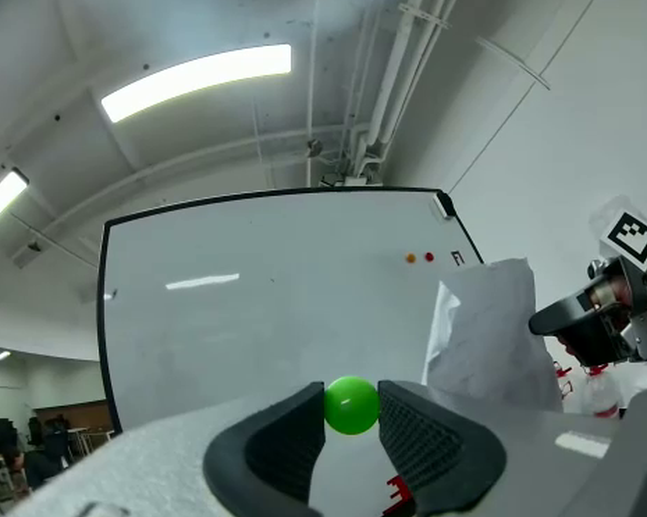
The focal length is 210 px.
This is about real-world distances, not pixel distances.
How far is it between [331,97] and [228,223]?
7.612ft

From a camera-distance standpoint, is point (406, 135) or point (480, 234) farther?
point (406, 135)

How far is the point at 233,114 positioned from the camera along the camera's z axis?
195.4 centimetres

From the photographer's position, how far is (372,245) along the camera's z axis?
2.006 ft

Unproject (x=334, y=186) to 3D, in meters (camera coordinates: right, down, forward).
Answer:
(0.034, -0.240, 0.692)

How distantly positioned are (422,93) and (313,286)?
249.6cm

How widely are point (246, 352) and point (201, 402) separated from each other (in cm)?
14.0

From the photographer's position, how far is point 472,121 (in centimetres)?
135.5

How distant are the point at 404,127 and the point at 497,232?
5.670ft

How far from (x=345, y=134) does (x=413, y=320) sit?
96.12 inches

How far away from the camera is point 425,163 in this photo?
2.070 meters

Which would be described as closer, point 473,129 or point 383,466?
point 383,466

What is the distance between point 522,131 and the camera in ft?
3.169

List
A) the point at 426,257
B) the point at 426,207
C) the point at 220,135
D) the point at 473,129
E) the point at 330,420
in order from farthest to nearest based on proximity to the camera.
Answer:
the point at 220,135 > the point at 473,129 > the point at 426,207 > the point at 426,257 > the point at 330,420

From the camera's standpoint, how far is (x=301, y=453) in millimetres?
68

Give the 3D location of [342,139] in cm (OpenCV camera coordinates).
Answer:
(20.4, -143.0, 236.9)

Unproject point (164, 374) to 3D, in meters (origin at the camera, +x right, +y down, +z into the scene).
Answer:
(-0.332, 0.225, 0.345)

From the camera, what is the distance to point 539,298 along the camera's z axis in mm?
1018

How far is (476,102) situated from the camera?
4.109 feet

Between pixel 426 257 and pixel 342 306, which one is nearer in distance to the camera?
pixel 342 306

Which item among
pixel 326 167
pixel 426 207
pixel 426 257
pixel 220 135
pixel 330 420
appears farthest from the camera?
pixel 326 167

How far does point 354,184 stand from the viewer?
2522 mm

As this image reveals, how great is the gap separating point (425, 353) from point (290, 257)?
1.424ft
